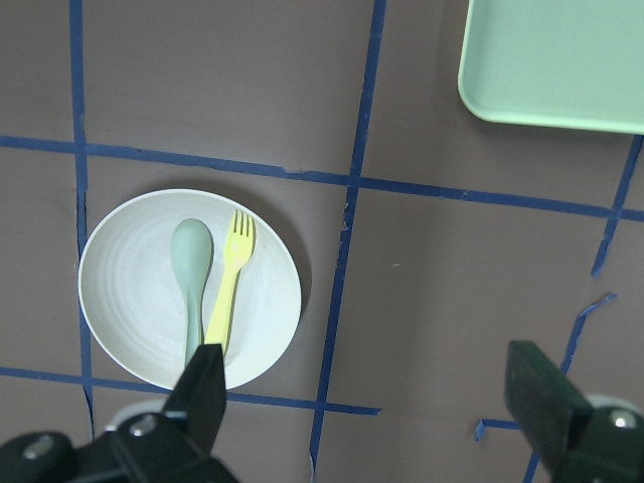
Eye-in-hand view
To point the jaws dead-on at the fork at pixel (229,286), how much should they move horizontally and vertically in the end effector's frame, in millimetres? Move 110mm to the left and 60mm down.
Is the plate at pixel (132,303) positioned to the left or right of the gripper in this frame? Left for the plate at pixel (132,303).
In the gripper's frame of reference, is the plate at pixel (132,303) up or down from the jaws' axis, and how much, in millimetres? It's 80mm down.
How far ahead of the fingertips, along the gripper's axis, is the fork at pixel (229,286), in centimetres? 26.7cm more.
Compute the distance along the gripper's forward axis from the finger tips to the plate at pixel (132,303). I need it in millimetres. Estimated 273mm.
